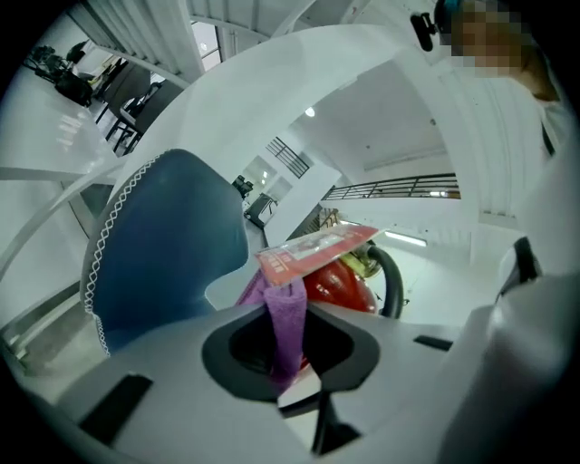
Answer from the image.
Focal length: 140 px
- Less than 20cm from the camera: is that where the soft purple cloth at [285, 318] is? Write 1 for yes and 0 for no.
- 1
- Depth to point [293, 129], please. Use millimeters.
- 4883mm
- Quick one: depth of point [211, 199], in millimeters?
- 262mm
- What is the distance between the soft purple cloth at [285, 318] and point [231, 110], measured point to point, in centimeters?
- 38.4cm
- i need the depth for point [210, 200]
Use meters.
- 0.260m
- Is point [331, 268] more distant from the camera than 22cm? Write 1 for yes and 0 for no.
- 0
